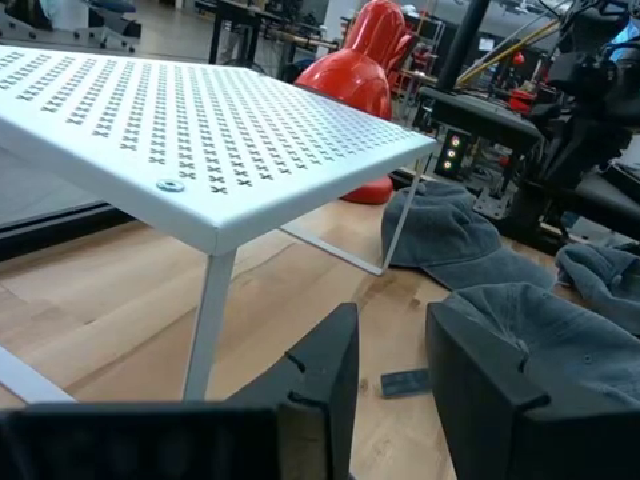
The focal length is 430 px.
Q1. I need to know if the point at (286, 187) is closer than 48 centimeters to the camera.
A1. yes

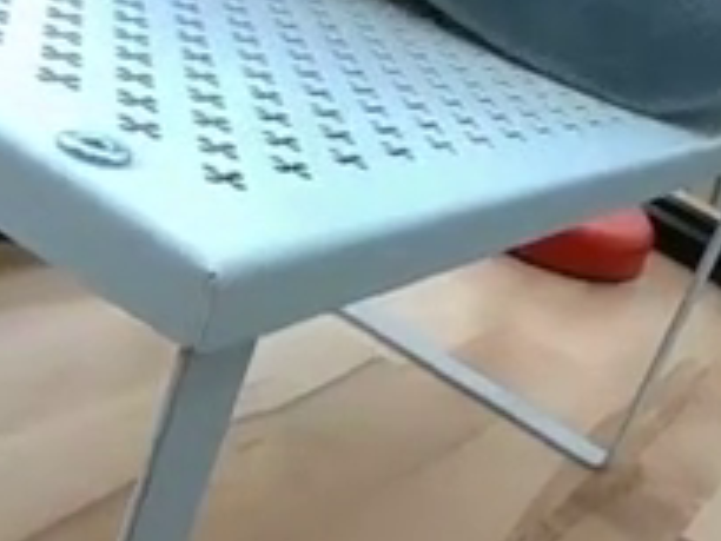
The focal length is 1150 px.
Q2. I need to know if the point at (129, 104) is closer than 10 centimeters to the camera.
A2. no

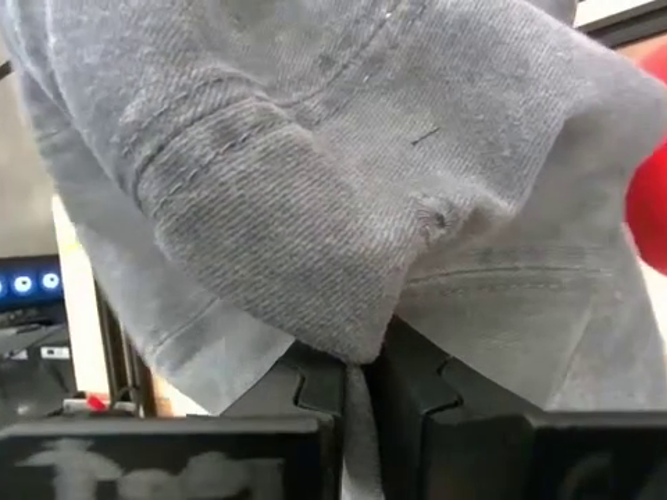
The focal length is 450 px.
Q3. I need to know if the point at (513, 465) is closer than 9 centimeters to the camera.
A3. yes

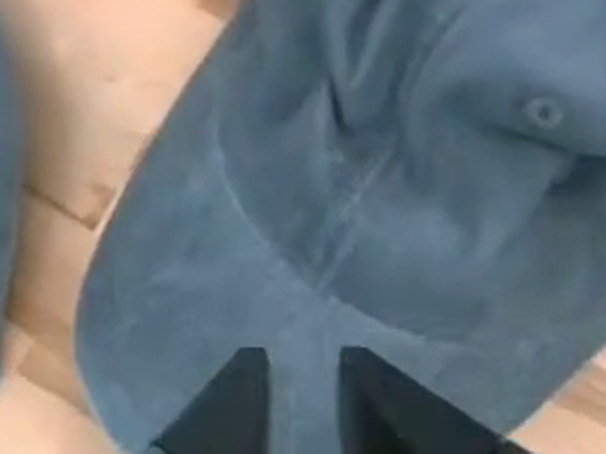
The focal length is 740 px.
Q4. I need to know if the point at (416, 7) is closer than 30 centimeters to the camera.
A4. yes

